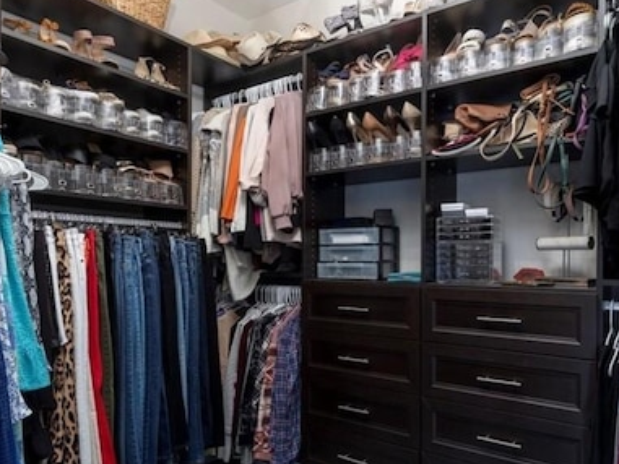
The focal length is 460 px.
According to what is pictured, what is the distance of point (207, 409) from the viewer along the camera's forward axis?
204 centimetres

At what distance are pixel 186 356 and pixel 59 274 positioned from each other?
64 cm

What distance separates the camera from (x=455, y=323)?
5.57 ft

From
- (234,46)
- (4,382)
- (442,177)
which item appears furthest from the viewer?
(234,46)

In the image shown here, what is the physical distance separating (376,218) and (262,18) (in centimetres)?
162

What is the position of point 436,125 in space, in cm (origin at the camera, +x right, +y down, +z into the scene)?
(53, -43, 195)

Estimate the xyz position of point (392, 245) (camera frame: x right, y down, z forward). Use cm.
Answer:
(39, 7, 217)

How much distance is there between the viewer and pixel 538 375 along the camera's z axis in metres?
1.51

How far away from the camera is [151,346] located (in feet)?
6.06

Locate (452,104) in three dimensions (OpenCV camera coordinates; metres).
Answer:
(0.61, -0.54, 2.02)

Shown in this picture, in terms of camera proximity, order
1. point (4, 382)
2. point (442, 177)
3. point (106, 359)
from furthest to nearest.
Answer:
point (442, 177) → point (106, 359) → point (4, 382)

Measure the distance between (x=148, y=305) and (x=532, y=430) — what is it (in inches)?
58.8

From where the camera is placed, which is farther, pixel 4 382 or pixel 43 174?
pixel 43 174

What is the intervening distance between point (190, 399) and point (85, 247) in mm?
789

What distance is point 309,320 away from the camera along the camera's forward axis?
2.10 meters

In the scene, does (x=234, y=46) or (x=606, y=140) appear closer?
(x=606, y=140)

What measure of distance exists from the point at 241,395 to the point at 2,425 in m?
1.11

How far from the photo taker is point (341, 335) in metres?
1.98

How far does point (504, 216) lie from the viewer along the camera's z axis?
201cm

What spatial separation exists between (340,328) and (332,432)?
465 mm

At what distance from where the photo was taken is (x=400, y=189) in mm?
2308

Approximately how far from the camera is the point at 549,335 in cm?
151
